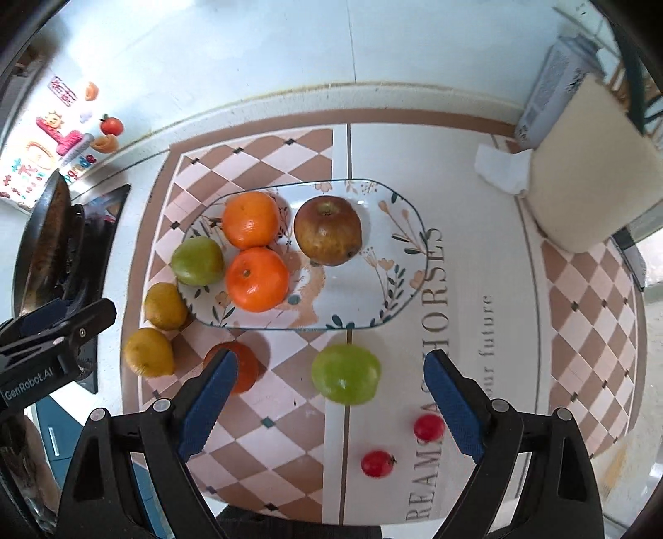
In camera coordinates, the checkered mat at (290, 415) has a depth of 24.0 centimeters.
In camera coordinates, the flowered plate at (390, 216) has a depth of 26.3 centimeters.
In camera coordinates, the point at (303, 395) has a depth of 24.4 centimeters.
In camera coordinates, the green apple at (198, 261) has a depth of 23.7 centimeters.
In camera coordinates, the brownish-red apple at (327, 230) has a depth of 21.7 centimeters.
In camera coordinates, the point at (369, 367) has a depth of 20.2 centimeters.
